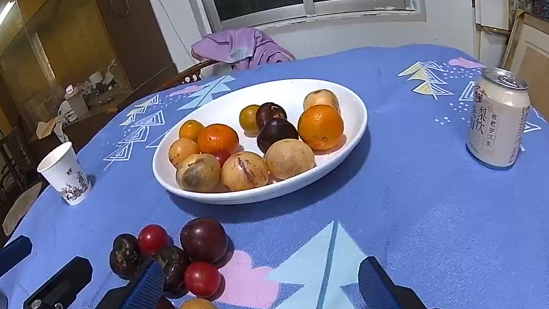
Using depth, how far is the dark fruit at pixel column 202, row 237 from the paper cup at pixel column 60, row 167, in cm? About 28.8 centimetres apart.
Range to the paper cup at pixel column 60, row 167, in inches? Approximately 12.6 inches.
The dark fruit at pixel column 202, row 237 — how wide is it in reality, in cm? Approximately 3.9 centimetres.
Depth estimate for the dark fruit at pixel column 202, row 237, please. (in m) It's roughly 0.202 metres from the lens.
